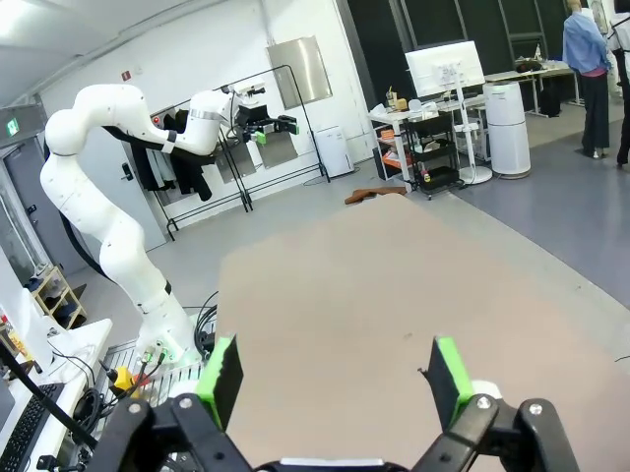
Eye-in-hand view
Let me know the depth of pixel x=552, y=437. 0.07 m
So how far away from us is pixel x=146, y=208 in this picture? 3.83 m
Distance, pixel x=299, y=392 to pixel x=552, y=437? 0.49 m
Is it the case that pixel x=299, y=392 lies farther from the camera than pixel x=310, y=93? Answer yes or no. No
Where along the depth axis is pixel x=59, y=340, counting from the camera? 1.04 m
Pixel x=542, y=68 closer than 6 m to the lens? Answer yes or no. Yes
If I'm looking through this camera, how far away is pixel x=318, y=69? 3.86 m
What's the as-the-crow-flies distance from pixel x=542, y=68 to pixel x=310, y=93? 3.46 m
